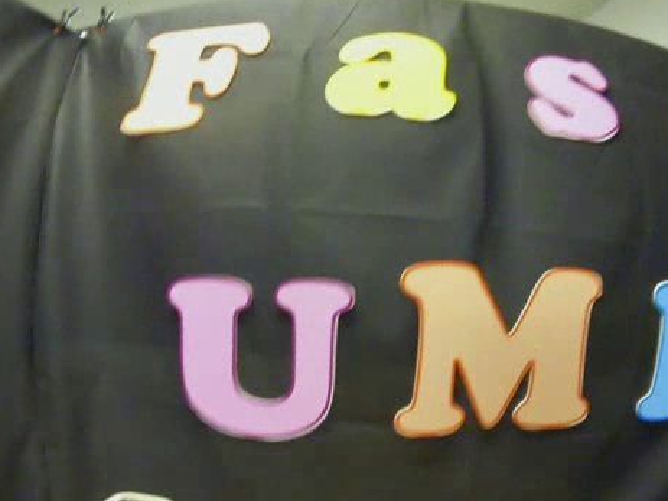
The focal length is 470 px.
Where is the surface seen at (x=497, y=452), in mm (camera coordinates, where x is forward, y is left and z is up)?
(670, -282, -370)

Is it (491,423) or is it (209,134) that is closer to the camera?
(491,423)

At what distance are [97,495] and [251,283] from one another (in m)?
0.533

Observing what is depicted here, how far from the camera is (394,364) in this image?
0.699 meters

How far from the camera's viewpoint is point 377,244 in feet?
2.407

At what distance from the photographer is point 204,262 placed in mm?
745

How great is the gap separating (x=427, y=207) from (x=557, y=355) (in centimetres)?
34.7

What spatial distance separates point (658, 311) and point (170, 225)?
0.887 meters

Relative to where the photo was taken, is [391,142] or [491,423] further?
[391,142]

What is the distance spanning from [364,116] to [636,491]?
0.949 meters

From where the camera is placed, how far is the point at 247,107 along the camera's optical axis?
793mm

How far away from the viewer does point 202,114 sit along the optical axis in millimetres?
793

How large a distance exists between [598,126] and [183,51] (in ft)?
2.650

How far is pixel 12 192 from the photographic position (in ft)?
2.373

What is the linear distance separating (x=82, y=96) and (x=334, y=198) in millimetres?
595

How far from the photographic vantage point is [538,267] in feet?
2.326

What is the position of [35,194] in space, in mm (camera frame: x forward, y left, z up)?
(763, 569, 158)

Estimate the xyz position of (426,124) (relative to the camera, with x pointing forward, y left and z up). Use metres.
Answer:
(0.777, -0.159, 0.256)

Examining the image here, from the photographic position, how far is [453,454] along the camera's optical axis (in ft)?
2.206

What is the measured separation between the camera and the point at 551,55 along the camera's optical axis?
792mm
